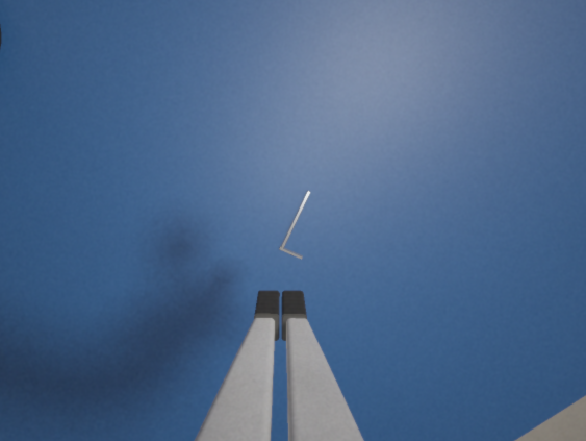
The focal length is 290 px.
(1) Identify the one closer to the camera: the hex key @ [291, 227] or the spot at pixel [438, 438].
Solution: the hex key @ [291, 227]
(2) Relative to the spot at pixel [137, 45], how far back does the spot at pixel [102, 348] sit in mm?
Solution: around 79mm
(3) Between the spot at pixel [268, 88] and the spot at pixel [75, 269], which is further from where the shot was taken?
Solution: the spot at pixel [75, 269]
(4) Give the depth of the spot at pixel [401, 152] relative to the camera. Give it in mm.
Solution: around 270mm
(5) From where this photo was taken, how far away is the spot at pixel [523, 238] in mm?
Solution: around 292mm
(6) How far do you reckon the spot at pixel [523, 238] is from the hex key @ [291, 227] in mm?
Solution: around 221mm
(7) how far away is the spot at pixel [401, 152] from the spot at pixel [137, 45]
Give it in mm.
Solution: around 253mm
